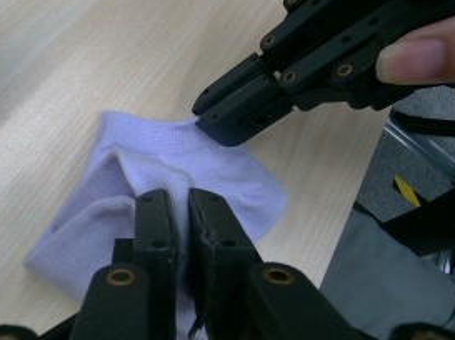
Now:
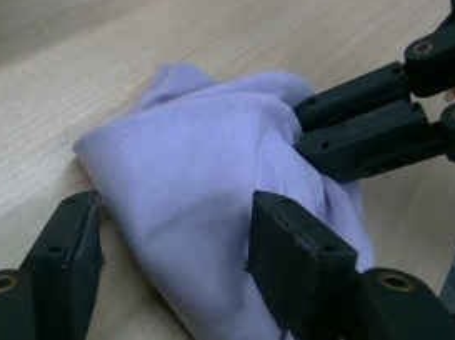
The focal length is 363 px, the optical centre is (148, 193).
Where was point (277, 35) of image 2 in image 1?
[186, 42]
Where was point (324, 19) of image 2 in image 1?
[227, 8]
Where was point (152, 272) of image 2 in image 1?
hidden
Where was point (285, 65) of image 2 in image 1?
[196, 69]
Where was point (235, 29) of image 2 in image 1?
[148, 50]
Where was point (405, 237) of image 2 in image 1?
[314, 188]
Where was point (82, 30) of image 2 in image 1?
[22, 101]
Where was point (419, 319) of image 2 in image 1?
on the gripper
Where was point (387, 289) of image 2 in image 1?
on the gripper
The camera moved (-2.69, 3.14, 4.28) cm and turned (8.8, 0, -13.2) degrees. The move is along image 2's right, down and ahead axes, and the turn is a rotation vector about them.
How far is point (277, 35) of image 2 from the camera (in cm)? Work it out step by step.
In image 1: (186, 42)
Lens distortion: small
With the camera's turn undone = (186, 42) rotated by (-8.8, 0, 13.2) degrees = (210, 115)
Parallax in y = 115 - 35 = 80 px
Pixels from centre = 115 - 193 = -78 px
Depth = (focal length · move down - pixels from centre · move ahead) / parallax = (363 · 3.14 - (-78) · 4.28) / 80 = (1139.82 - (-333.84)) / 80 = 1473.66 / 80 = 18.4 cm
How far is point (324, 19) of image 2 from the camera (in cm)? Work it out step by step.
In image 1: (227, 8)
Lens distortion: small
With the camera's turn undone = (227, 8) rotated by (-8.8, 0, 13.2) degrees = (254, 94)
Parallax in y = 94 - 19 = 75 px
Pixels from centre = 94 - 193 = -99 px
Depth = (focal length · move down - pixels from centre · move ahead) / parallax = (363 · 3.14 - (-99) · 4.28) / 75 = (1139.82 - (-423.72)) / 75 = 1563.54 / 75 = 20.8 cm
